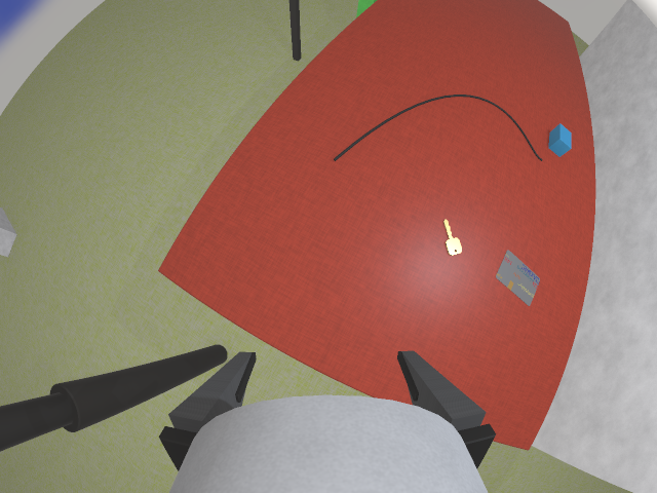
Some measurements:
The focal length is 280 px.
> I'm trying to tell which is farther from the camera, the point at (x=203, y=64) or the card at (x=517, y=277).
point at (x=203, y=64)
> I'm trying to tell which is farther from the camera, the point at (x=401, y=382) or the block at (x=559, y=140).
block at (x=559, y=140)
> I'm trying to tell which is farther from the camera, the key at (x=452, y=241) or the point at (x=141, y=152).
point at (x=141, y=152)
